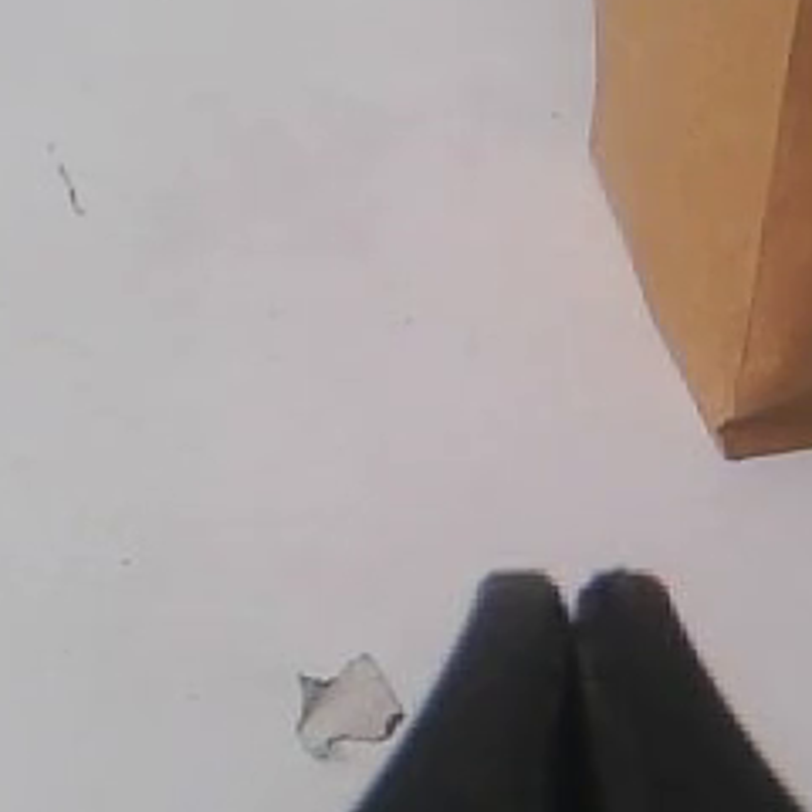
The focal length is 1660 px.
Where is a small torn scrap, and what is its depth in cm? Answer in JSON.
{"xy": [353, 705], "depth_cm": 33.1}
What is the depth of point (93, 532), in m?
0.372
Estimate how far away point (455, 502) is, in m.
0.381
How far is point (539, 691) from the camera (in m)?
0.097
